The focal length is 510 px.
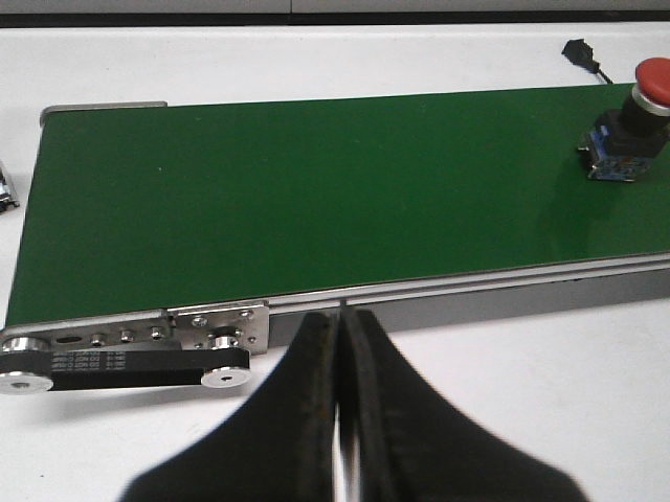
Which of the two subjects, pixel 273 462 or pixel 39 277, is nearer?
pixel 273 462

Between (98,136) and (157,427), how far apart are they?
0.18 metres

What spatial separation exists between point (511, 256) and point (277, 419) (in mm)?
258

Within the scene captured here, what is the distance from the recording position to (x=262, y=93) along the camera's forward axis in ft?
1.52

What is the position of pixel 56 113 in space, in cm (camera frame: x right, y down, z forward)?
(-18.1, -7.4, 33.4)

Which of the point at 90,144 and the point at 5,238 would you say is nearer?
the point at 90,144

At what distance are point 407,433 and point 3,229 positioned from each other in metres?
0.38

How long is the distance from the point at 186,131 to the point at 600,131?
0.27 m

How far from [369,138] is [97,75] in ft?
0.87

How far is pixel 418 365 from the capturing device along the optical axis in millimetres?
336

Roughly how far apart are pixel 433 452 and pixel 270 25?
1.709 ft

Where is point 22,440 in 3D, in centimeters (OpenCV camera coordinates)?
(-17.5, 11.9, 28.8)

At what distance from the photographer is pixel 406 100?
0.38 metres

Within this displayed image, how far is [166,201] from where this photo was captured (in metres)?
0.31

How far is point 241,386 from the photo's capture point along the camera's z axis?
316mm

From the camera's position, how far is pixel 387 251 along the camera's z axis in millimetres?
300

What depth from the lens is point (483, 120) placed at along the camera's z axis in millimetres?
371

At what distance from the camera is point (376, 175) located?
13.11 inches

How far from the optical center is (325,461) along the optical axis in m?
0.07

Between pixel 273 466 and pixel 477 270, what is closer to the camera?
pixel 273 466

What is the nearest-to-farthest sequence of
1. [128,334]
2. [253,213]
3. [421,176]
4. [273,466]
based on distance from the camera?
[273,466]
[128,334]
[253,213]
[421,176]

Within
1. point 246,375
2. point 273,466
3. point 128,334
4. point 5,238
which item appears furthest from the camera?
point 5,238

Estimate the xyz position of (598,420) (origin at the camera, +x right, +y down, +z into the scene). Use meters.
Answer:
(0.165, 0.122, 0.325)
